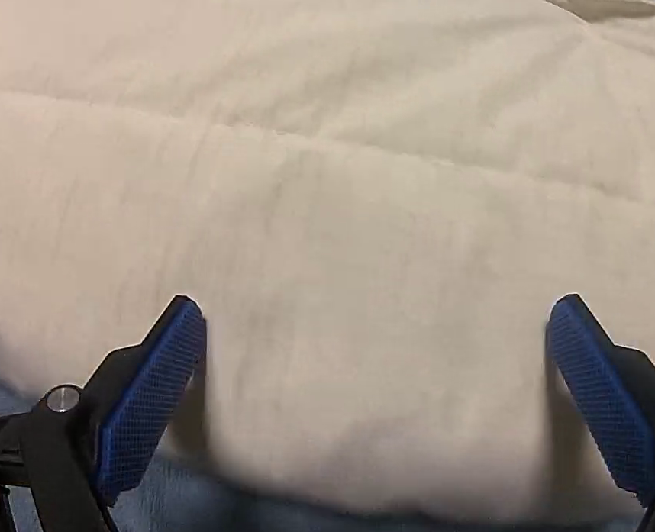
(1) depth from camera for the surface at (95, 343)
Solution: Approximately 0.123 m
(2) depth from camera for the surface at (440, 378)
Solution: Approximately 0.117 m
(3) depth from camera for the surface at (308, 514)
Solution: Approximately 0.135 m
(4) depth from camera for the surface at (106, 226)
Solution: Approximately 0.131 m
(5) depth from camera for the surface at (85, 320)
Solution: Approximately 0.125 m
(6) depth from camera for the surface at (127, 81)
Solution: Approximately 0.148 m
